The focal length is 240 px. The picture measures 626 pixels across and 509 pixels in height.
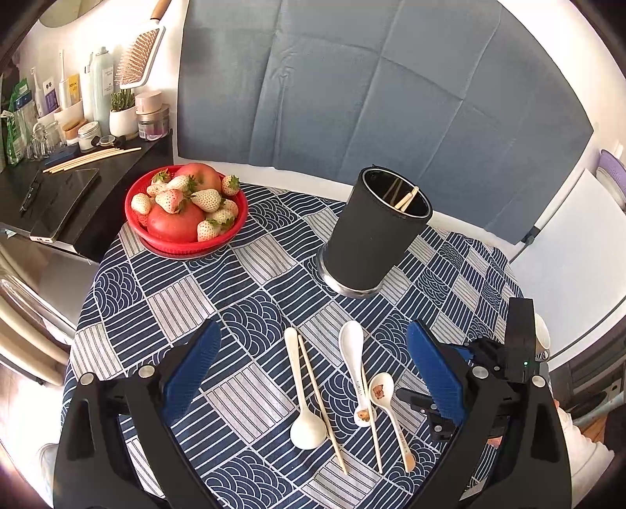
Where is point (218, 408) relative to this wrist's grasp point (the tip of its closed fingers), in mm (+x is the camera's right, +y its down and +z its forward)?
(-101, 131, 78)

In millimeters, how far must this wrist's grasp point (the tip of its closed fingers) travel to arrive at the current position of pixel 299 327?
182

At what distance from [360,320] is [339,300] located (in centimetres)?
4.3

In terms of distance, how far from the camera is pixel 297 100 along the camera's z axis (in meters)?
0.396

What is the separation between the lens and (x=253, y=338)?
0.906 feet

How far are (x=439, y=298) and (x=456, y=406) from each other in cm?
39.9

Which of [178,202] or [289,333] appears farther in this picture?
[289,333]

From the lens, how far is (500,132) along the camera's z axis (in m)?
0.398

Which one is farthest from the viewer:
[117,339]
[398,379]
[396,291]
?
[396,291]

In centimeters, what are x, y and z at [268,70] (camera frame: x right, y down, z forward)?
(-8.0, -34.2, 34.6)

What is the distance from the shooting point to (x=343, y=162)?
1.664 ft

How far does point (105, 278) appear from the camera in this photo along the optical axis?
0.810 feet

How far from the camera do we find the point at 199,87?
356 millimetres

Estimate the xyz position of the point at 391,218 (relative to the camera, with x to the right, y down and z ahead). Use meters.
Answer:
(0.087, -0.040, 0.253)

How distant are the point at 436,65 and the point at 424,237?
390mm

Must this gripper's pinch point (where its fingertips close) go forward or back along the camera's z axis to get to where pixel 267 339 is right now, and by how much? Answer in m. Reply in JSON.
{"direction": "forward", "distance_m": 0.149}

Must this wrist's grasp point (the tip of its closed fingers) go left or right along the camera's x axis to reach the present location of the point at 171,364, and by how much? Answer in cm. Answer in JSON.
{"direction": "left", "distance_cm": 5.2}

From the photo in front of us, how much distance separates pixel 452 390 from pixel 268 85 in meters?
0.496

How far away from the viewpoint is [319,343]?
29.5 cm

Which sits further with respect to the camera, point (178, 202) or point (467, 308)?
point (467, 308)

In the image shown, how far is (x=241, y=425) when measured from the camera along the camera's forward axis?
0.668 feet

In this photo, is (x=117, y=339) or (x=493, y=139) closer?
(x=117, y=339)

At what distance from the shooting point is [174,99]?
14.41 inches

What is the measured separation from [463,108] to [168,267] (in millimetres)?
634

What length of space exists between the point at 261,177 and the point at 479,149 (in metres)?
0.537

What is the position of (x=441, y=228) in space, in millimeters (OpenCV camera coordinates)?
(362, -74, 600)

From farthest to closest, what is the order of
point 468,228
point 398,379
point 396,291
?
point 468,228, point 396,291, point 398,379
